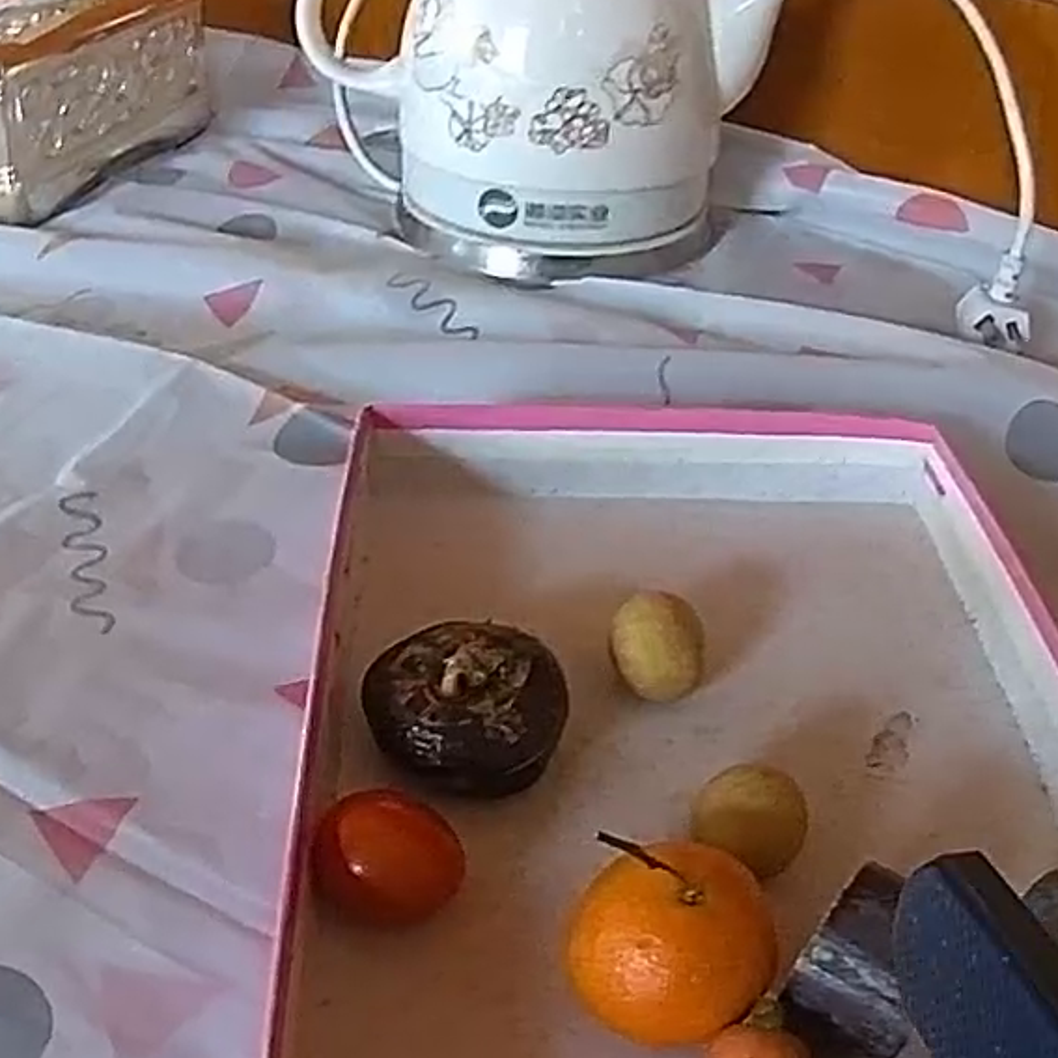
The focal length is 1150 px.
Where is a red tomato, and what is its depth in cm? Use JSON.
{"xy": [387, 855], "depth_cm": 22.1}
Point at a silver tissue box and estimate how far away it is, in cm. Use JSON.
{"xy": [4, 107], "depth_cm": 51.8}
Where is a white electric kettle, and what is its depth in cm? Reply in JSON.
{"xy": [564, 73], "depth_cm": 44.1}
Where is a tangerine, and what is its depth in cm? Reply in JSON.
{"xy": [667, 948], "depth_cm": 19.4}
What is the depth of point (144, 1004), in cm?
21.6
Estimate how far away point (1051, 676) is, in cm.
26.0
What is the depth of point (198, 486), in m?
0.367
